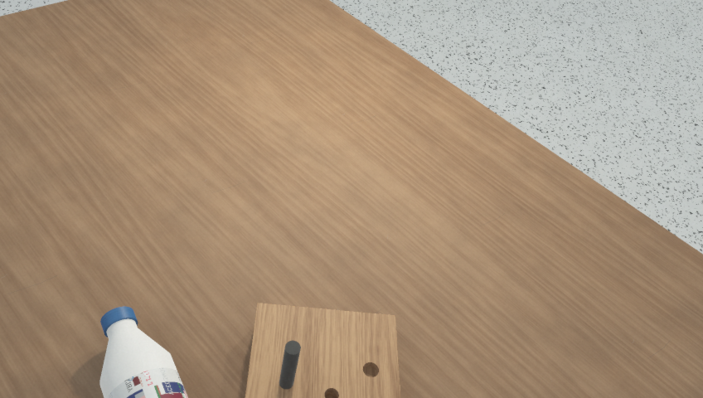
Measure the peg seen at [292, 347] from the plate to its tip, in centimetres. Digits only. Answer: 6.1
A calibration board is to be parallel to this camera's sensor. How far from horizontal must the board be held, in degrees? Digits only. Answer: 45
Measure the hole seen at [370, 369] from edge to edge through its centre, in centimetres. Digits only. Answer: 1.5
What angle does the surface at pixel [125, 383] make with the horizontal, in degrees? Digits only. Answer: 25
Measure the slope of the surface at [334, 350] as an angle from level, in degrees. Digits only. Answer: 0
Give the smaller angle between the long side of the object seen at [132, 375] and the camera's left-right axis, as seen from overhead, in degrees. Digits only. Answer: 60
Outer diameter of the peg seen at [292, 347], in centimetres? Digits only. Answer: 1.3
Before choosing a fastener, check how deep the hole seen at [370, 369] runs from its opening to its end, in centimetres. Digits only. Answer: 0.8
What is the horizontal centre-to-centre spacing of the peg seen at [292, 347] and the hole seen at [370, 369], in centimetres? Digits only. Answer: 7.9
